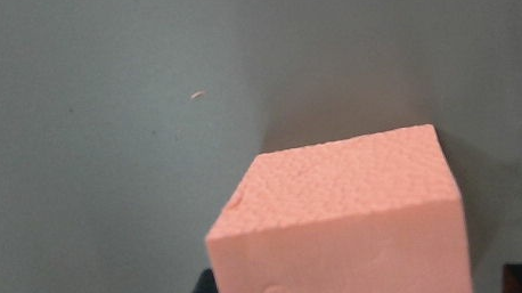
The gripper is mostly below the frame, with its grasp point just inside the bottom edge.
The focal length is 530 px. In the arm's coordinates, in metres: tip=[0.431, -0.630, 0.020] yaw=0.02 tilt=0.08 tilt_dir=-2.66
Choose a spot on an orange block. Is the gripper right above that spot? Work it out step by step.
Orange block: at (351, 266)
Spot straight below the gripper: (364, 285)
Error right in the picture ≈ -0.002 m
Error up in the picture ≈ 0.026 m
Picture right, in the arm's axes = (cos(yaw), sin(yaw)) = (cos(0.02), sin(0.02)) = (1.000, 0.020)
Picture up, in the arm's axes = (-sin(yaw), cos(yaw)) = (-0.020, 1.000)
Move = error right × picture right + error up × picture up = -0.002 × (1.000, 0.020) + 0.026 × (-0.020, 1.000) = (-0.003, 0.026) m
Target = tip + move = (0.431, -0.630) + (-0.003, 0.026) = (0.428, -0.604) m
Length of the move = √((-0.003)² + 0.026²) = 0.026 m
Lined up (within 0.02 m)? 0.026 ≥ 0.02, so no
